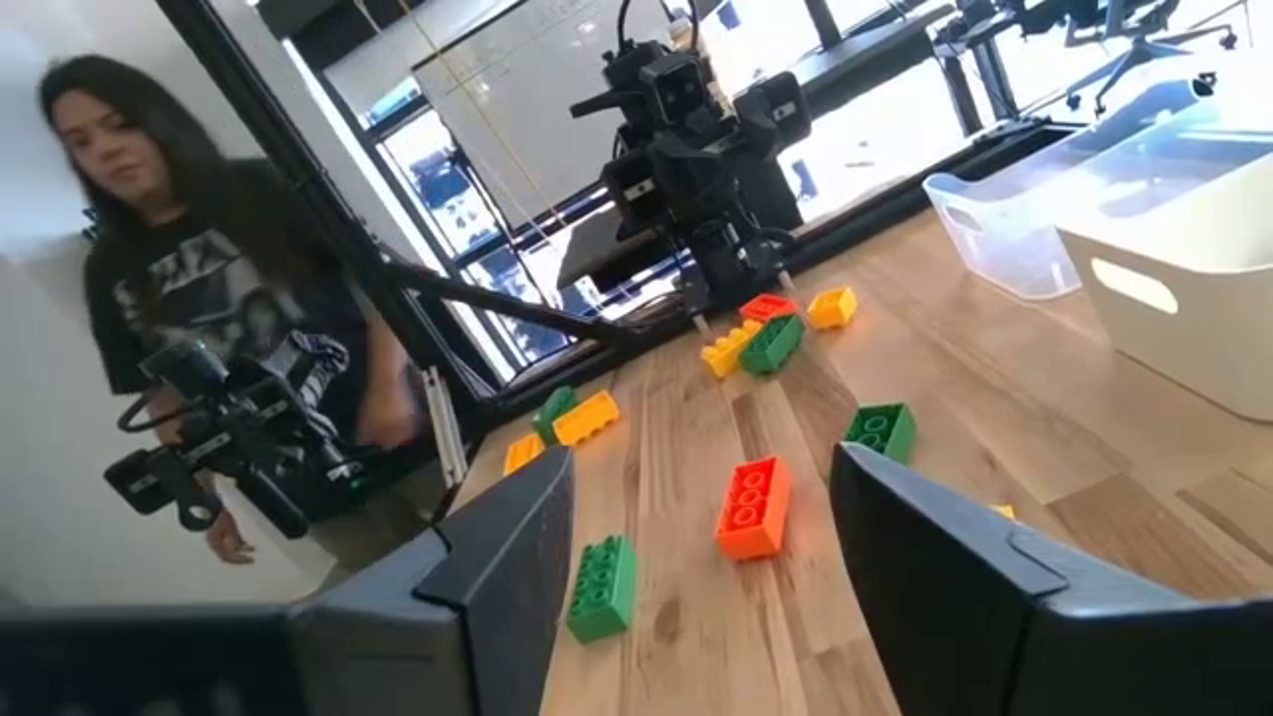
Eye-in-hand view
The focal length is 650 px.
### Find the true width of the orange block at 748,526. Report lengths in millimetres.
Just about 36 mm.

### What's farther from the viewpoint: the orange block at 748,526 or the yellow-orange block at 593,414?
The yellow-orange block is more distant.

